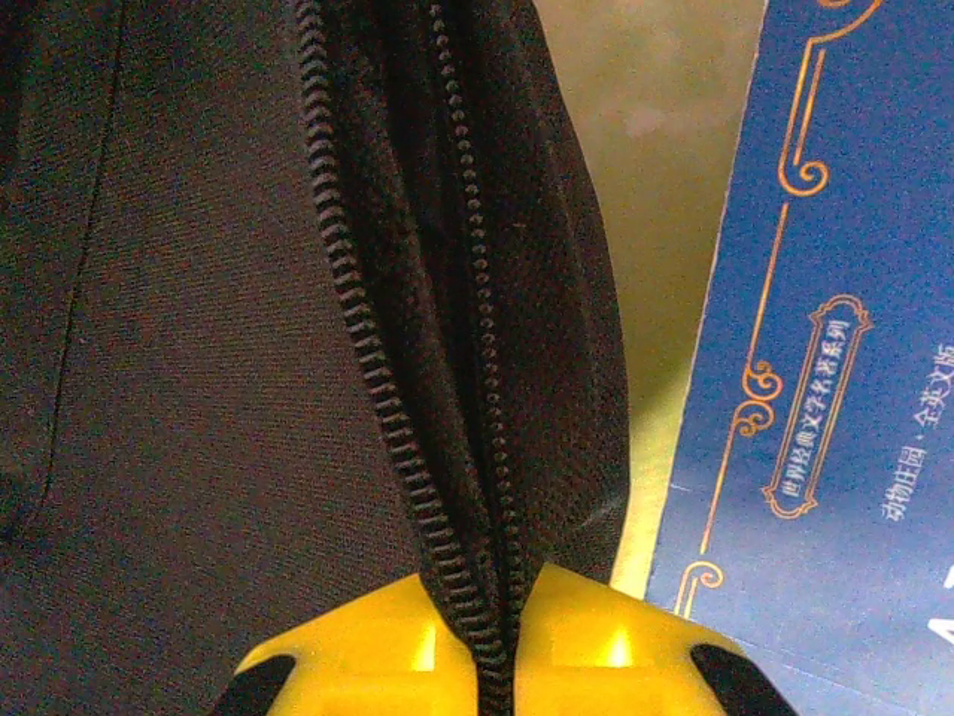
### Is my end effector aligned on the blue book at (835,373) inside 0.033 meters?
no

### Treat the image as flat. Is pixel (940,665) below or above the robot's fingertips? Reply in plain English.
Pixel (940,665) appears below the robot's fingertips in the image.

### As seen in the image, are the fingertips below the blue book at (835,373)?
Yes.

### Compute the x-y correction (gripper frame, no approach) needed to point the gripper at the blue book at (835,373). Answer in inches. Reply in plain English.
The sideways and vertical offset from the gripper's axis to the blue book at (835,373) is 2.2 inches right and 1.2 inches up.

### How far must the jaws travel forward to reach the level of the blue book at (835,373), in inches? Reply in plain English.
The gripper's remaining advance to be level with the blue book at (835,373) is 0.6 inches.

